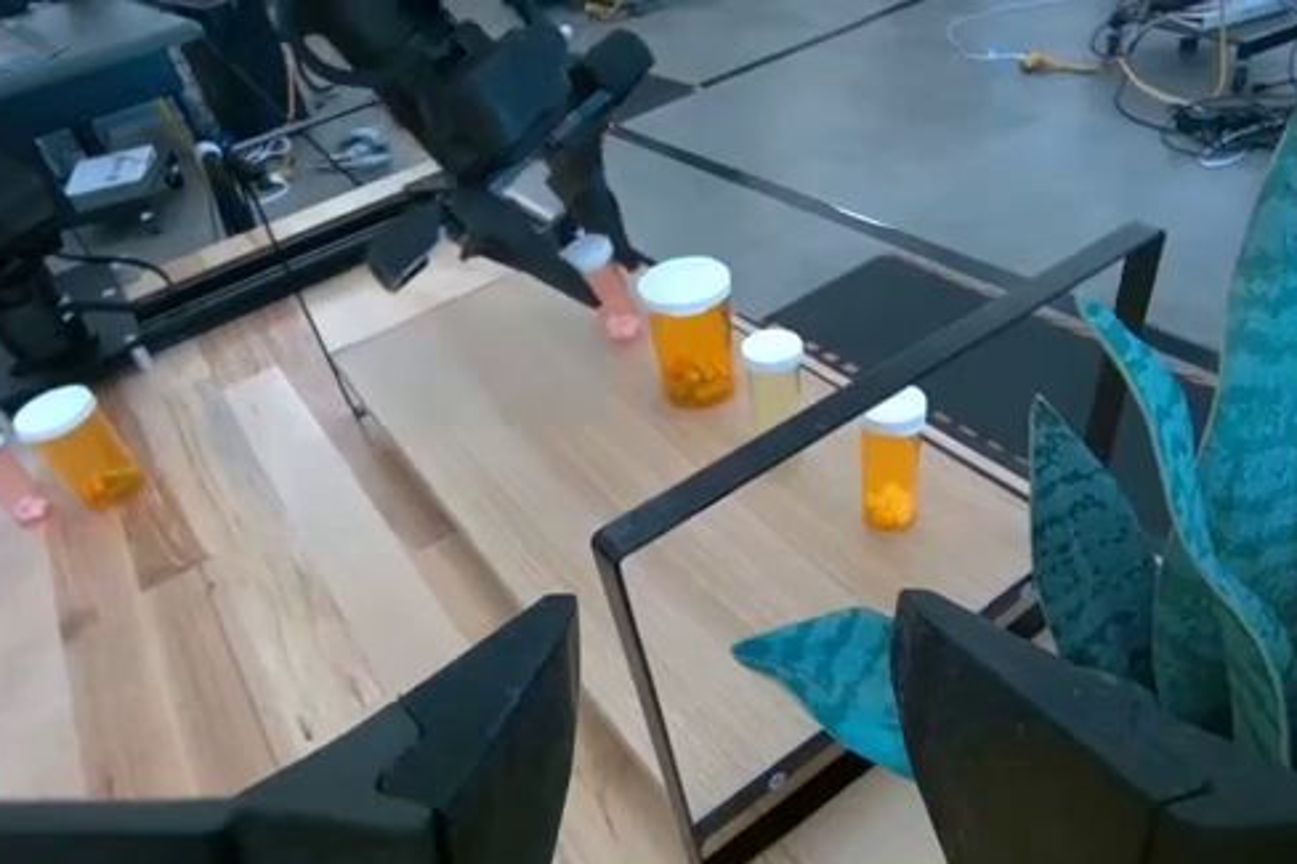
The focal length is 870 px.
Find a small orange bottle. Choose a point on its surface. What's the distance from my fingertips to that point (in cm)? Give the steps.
Where the fingertips would meet: pixel (743, 629), depth ≈ 10.9 cm
Small orange bottle: pixel (59, 424), depth ≈ 50.4 cm
Ahead = object depth − fingertip depth = 50.4 − 10.9 = 39.5 cm
Right of the fingertips ≈ -36.5 cm
Down from the fingertips ≈ -5.3 cm
Straight-line distance = √(ahead² + right² + down²) = √(39.5² + (-36.5)² + (-5.3)²) = 54.0 cm
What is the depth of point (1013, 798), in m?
0.076
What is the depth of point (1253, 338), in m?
0.195
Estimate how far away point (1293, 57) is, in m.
2.707
